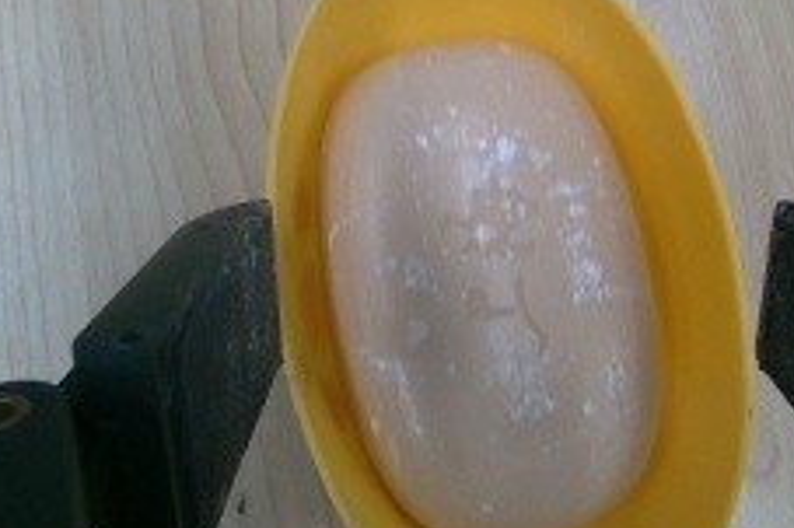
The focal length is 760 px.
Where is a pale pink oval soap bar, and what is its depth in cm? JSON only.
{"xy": [491, 284], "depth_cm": 12.6}
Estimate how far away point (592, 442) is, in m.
0.12
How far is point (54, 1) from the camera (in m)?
0.19
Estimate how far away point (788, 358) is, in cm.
9.6
